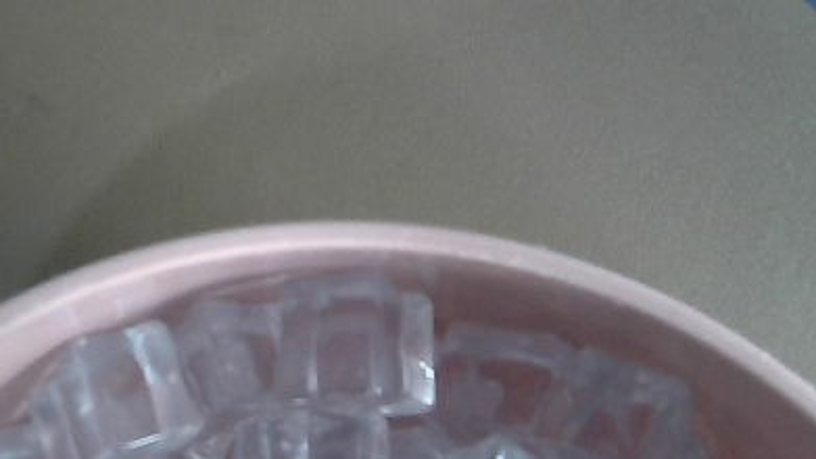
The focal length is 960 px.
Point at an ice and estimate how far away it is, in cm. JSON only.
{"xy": [355, 334], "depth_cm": 16.7}
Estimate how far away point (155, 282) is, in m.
0.146
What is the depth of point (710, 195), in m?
0.231
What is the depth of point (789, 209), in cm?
23.0
